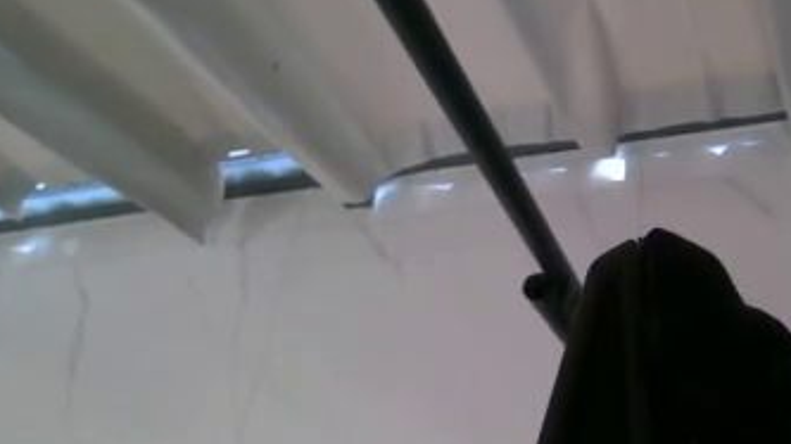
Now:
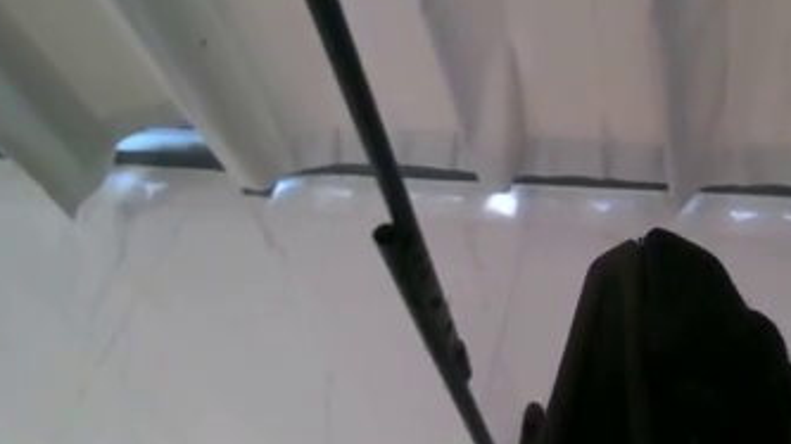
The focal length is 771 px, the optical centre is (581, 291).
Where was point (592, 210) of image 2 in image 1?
[708, 155]
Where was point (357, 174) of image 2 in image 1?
[453, 165]
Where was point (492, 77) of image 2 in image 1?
[577, 36]
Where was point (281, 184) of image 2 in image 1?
[380, 190]
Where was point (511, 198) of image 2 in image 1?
[619, 159]
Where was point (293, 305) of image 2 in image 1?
[419, 315]
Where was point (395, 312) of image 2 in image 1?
[523, 305]
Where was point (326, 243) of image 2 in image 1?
[438, 244]
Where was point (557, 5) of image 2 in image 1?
out of view
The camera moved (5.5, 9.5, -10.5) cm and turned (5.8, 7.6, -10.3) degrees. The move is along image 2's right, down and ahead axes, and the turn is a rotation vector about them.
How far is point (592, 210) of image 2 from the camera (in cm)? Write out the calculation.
Same point in image 1: (708, 155)
Lens distortion: small
Without the rotation = (708, 155) rotated by (-5.8, -7.6, 10.3) degrees = (619, 251)
Shift in y = 251 - 210 = 41 px
Pixels from centre = 251 - 291 = -40 px
Depth = (focal length * move down - pixels from centre * move ahead) / shift = (771 * 9.5 - (-40) * (-10.5)) / 41 = (7324.5 - 420) / 41 = 6904.5 / 41 = 168.4 cm
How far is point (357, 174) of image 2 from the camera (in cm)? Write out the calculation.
Same point in image 1: (453, 165)
Lens distortion: small
Without the rotation = (453, 165) rotated by (-5.8, -7.6, 10.3) degrees = (366, 211)
Shift in y = 211 - 174 = 37 px
Pixels from centre = 211 - 291 = -80 px
Depth = (focal length * move down - pixels from centre * move ahead) / shift = (771 * 9.5 - (-80) * (-10.5)) / 37 = (7324.5 - 840) / 37 = 6484.5 / 37 = 175.3 cm
